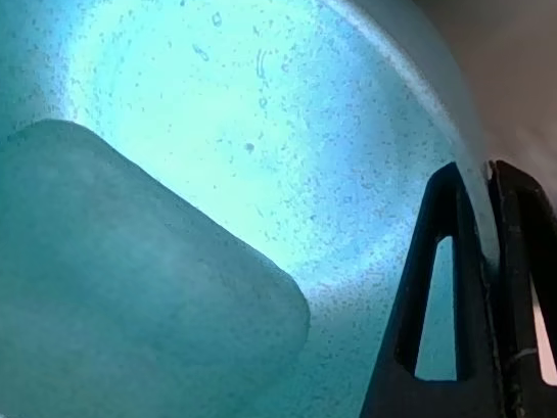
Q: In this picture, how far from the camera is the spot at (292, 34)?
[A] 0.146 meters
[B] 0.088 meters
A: A
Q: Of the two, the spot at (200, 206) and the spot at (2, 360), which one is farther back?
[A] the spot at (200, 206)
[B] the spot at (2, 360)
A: A
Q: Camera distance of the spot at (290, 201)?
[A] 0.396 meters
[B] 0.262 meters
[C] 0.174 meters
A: C
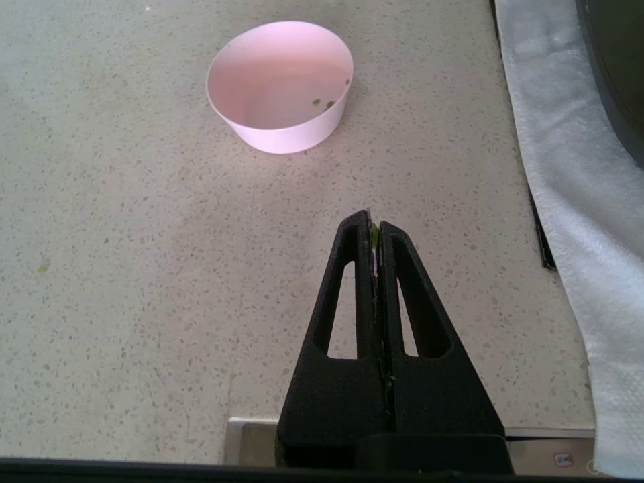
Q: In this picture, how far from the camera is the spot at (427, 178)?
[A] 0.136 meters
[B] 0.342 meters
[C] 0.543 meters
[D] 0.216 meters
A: B
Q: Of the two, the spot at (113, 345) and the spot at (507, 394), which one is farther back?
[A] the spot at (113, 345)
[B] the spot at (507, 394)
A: A
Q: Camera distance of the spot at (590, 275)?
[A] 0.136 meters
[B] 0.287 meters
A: B
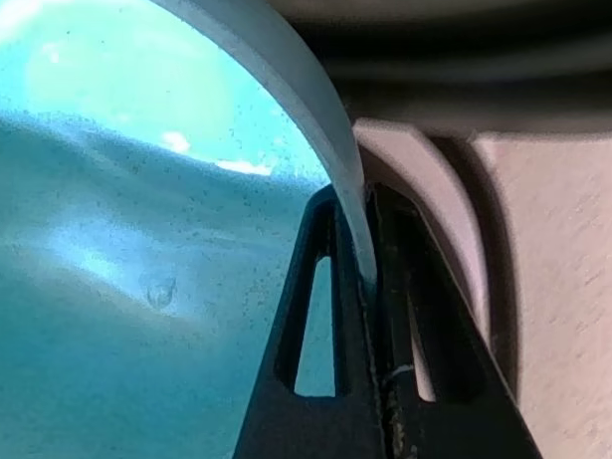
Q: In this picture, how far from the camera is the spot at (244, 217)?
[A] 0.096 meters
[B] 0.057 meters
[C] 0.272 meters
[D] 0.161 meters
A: D
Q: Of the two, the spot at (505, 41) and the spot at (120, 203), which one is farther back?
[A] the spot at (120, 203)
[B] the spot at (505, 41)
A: A
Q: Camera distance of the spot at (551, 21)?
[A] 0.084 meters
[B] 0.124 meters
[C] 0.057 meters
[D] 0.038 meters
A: B
